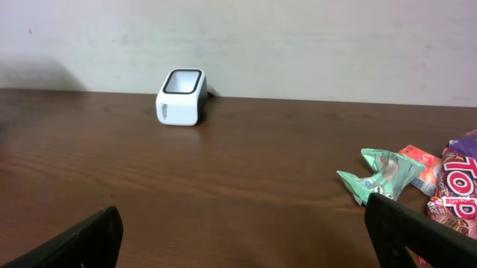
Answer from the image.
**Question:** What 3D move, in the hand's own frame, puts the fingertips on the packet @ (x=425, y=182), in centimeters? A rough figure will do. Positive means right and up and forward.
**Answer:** +25, -12, +19

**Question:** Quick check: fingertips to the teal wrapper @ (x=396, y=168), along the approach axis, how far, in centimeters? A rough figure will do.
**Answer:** 19

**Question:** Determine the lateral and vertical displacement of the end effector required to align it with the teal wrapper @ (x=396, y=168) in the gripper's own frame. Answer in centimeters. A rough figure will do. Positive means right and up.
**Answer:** +20, -10

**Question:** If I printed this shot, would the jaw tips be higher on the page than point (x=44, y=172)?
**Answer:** nope

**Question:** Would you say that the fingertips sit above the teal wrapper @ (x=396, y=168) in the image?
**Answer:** nope

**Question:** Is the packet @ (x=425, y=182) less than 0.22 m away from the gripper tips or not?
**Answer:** nope

